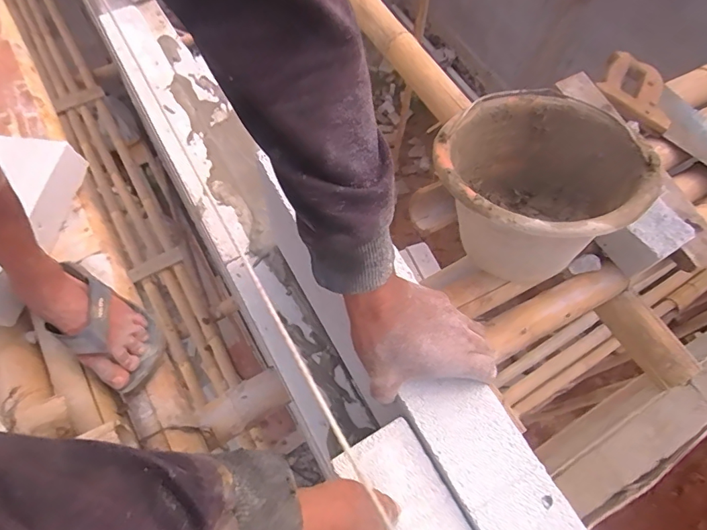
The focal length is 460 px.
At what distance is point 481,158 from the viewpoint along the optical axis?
2.236ft

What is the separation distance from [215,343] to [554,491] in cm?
213.8

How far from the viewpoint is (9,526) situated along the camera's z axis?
6.57 inches

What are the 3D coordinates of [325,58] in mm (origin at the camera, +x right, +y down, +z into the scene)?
(-15, -113, 252)

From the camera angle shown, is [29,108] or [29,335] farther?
[29,108]

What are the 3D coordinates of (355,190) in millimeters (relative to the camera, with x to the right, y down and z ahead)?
(1, -48, 301)

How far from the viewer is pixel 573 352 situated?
2.283 metres

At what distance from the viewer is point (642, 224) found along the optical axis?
23.98 inches

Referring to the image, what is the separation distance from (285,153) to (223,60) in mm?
64

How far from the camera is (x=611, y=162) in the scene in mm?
577

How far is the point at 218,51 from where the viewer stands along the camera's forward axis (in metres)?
0.231

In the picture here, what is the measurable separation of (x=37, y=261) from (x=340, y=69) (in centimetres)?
55.3

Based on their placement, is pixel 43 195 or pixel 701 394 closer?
pixel 43 195

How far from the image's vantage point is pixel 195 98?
0.795m

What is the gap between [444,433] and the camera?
1.243ft

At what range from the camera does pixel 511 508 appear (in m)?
0.357

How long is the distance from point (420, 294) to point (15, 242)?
1.737ft

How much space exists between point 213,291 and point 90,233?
68.71 inches

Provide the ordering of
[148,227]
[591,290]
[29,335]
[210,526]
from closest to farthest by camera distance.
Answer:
1. [210,526]
2. [591,290]
3. [29,335]
4. [148,227]

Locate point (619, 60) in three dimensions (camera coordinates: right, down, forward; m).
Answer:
(0.484, -0.374, 0.838)

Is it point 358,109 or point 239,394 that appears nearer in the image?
point 358,109

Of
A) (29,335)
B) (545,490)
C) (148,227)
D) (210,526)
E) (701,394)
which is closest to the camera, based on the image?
(210,526)

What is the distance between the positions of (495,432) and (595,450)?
1050mm
